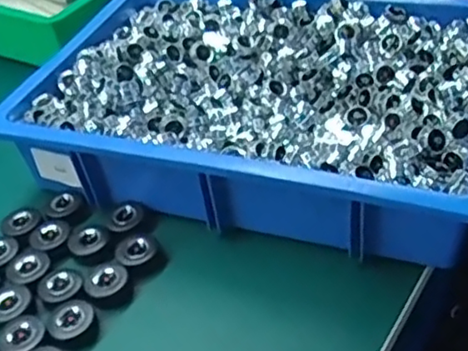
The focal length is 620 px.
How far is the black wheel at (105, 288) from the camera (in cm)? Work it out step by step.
Endpoints: (83, 286), (132, 286)
Real size ≈ 4.1 cm
Size in the image = 132 - 83 = 49 px
Depth = focal length × real size / size in the image = 620 × 4.1 / 49 = 51.9 cm
